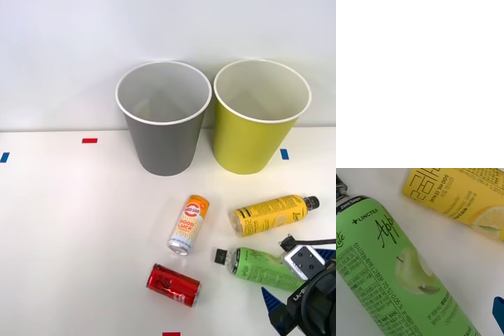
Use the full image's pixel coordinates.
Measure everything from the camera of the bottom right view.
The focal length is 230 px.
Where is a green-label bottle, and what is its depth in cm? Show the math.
Position in the image: (401, 286)
Edges: (360, 302), (421, 257)
Size in the image = sqrt((421 - 360)**2 + (302 - 257)**2) = 76 px
Real size ~ 5.9 cm
Distance from the camera = focal length * real size / size in the image = 230 * 5.9 / 76 = 17.9 cm
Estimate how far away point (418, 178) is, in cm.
19.9
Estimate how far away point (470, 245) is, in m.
0.259
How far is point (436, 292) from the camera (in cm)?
17.4
